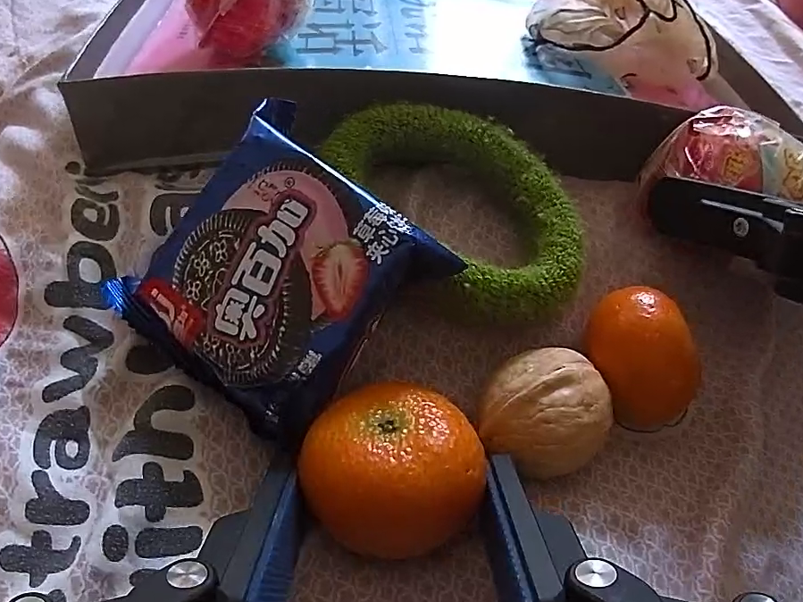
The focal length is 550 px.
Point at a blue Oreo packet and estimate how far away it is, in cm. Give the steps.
Pixel: (276, 269)
Endpoints: (190, 372), (361, 187)
Size in pixels = √((361 - 190)² + (372 - 187)²) = 252 px
Real size ≈ 5.8 cm
Distance from the camera = focal length · real size / size in pixels = 550 · 5.8 / 252 = 12.7 cm
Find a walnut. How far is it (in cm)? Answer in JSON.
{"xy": [545, 413], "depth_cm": 12.1}
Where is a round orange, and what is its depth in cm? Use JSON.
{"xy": [392, 471], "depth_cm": 10.0}
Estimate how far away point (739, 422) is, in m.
0.143
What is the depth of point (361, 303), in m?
0.115
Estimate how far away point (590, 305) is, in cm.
15.8
